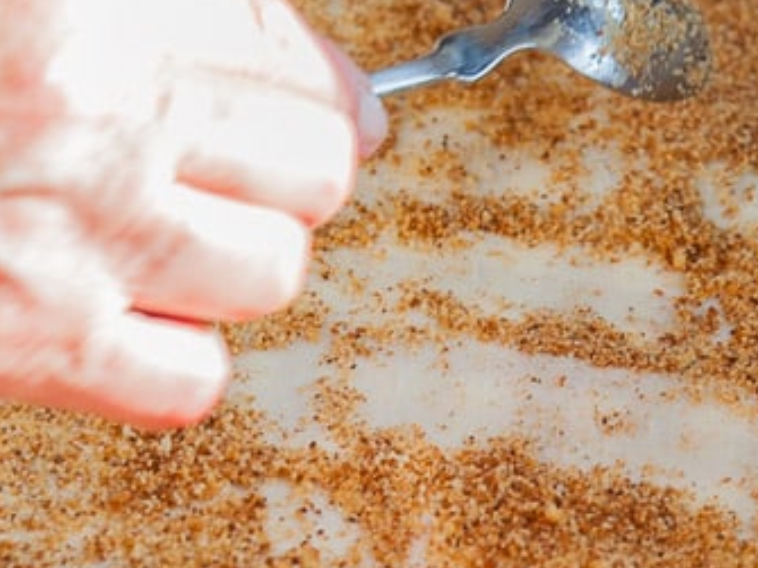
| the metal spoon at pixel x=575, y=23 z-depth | 766 mm. |
